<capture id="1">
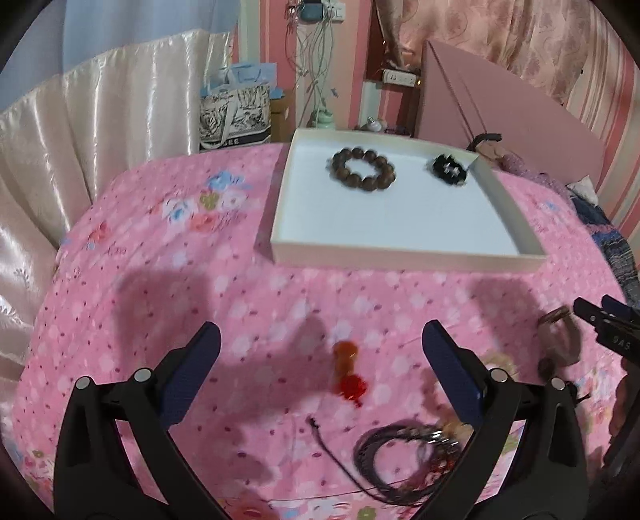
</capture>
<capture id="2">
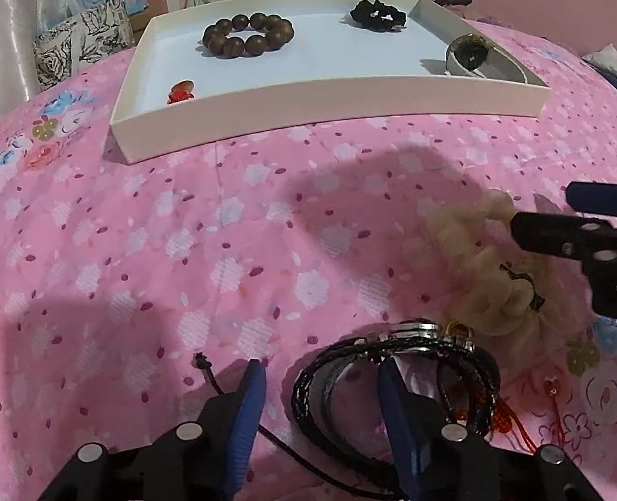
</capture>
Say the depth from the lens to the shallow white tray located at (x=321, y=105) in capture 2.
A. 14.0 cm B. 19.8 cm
B. 19.8 cm

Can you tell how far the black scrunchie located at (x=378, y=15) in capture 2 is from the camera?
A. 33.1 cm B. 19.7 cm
A. 33.1 cm

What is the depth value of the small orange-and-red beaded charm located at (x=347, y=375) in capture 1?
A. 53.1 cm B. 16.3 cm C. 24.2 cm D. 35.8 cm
B. 16.3 cm

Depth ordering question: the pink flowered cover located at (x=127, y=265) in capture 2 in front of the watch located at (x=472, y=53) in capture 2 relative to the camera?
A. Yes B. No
A. Yes

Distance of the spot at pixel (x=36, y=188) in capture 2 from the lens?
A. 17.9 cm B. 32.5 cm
A. 17.9 cm

